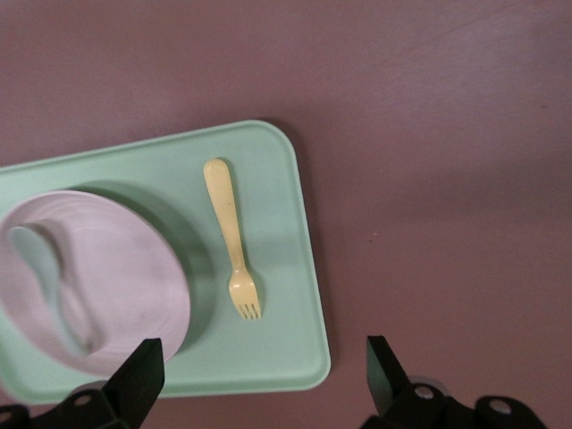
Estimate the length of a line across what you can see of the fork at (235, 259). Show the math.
True size: about 15.9 cm
Endpoints: (212, 159), (249, 319)
Size in pixels = sqrt((249 - 212)^2 + (319 - 159)^2) = 164 px
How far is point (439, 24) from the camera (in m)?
0.25
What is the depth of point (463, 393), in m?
0.35
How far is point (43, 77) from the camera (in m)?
0.30
